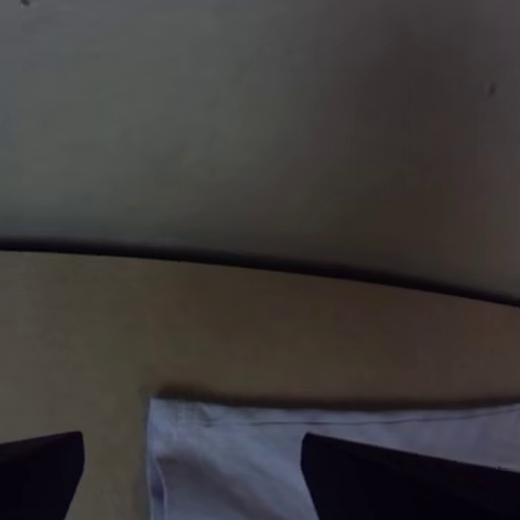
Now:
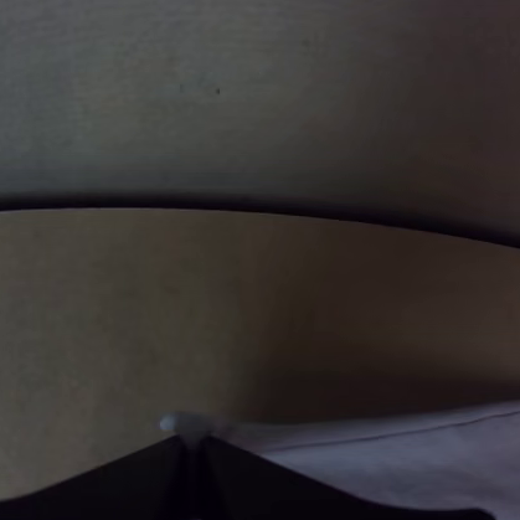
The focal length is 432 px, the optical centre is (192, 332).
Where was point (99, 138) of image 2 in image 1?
[116, 199]
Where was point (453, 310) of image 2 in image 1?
[388, 345]
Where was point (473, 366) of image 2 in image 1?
[404, 388]
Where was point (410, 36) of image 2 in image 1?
[364, 137]
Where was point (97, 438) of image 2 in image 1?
[114, 439]
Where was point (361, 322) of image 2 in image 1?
[315, 353]
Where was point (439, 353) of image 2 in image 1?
[377, 377]
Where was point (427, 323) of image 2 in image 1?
[367, 354]
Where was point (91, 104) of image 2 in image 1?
[115, 173]
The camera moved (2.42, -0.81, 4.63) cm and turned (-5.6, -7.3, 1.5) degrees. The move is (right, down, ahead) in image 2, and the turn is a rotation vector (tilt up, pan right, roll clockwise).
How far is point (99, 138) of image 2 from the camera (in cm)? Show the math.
Same point in image 1: (116, 199)
Lens distortion: too large to triangulate
Depth by eye ≈ 16.4 cm
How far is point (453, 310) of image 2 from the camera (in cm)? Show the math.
Same point in image 1: (388, 345)
Lens distortion: too large to triangulate
Depth by eye ≈ 17.1 cm
